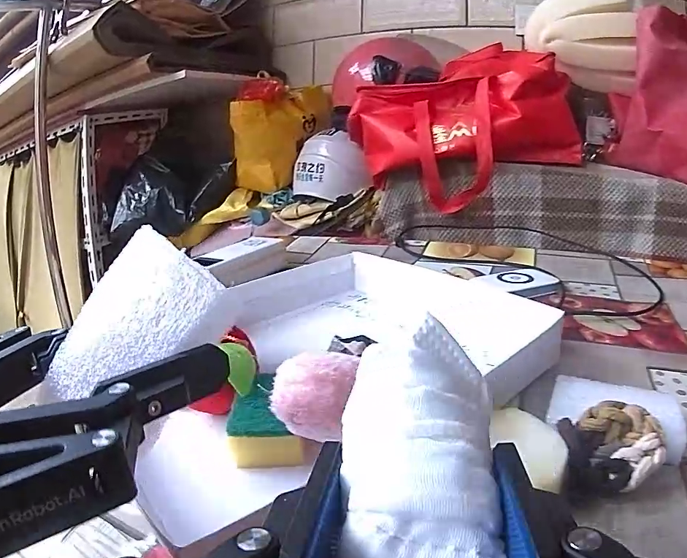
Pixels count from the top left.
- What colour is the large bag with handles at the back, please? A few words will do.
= Bright red
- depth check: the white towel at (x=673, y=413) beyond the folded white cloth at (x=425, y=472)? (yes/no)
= Yes.
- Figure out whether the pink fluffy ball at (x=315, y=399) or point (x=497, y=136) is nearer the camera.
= pink fluffy ball at (x=315, y=399)
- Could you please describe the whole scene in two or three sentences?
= A robot gripper at the bottom of the view has a white, cloth-like roll between its jaws, above a table with a patterned covering. A shallow white box on the table has a green and yellow sponge and a pink fluffy ball in it, and another black robot arm reaches in from the left. Red and yellow bags, helmets and a plaid cloth fill the cluttered background.
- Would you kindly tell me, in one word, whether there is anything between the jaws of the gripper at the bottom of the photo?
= Yes
